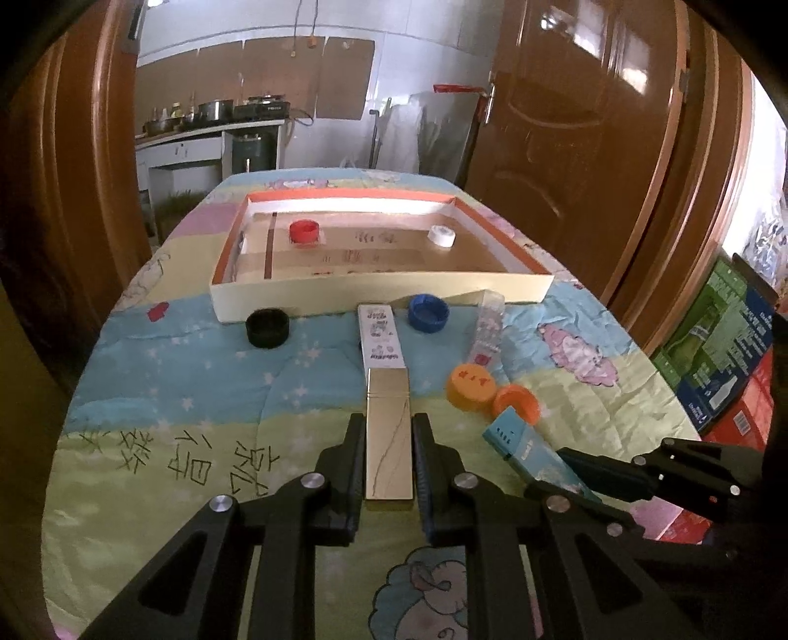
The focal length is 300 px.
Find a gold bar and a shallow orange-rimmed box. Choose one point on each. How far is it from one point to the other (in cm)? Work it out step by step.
Gold bar: at (389, 463), depth ≈ 10.3 cm
Shallow orange-rimmed box: at (373, 254), depth ≈ 28.6 cm
Offset across the image ≈ 13.2 cm
Depth offset = 28.6 - 10.3 = 18.3 cm
Straight-line distance = √(offset across the image² + depth offset²) = √(13.2² + 18.3²) = 22.6 cm
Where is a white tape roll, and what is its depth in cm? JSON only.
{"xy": [442, 236], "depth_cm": 31.8}
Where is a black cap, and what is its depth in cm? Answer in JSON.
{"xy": [266, 327], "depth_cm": 18.9}
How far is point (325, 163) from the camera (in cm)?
181.6
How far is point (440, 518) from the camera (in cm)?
6.9
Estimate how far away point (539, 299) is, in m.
0.277
